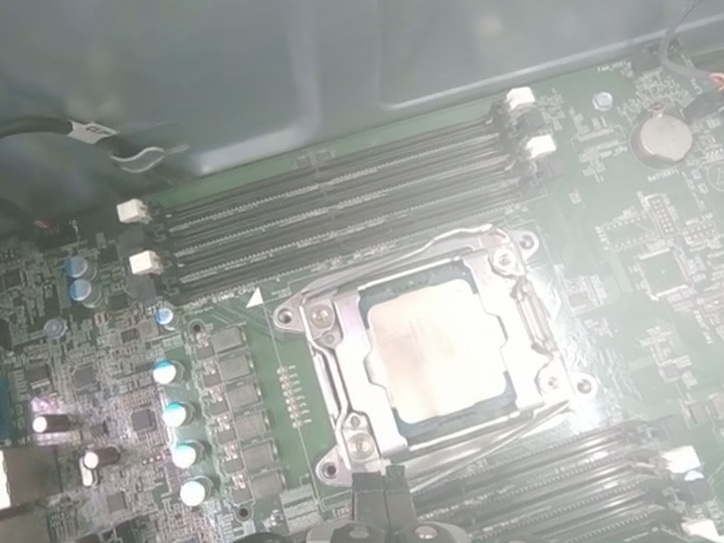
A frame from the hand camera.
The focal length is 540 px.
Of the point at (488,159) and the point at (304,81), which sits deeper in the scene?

the point at (488,159)

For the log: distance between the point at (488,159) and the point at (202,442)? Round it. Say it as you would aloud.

six inches

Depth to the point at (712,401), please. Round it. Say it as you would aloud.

seven inches

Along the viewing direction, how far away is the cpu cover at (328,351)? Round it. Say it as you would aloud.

seven inches

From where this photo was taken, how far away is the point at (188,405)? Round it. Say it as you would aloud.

seven inches

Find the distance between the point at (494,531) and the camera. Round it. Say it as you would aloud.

seven inches

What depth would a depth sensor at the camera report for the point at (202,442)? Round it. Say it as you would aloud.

seven inches

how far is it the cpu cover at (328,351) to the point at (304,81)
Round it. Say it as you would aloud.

four inches

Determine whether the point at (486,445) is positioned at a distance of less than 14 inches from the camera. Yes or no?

yes

